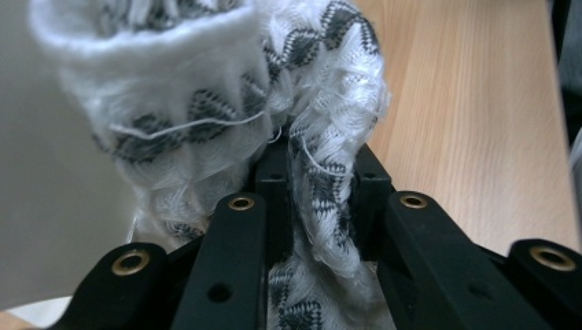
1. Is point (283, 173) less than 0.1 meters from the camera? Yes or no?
Yes.
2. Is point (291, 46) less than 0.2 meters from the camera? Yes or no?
Yes.
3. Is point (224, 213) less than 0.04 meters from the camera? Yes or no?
No.
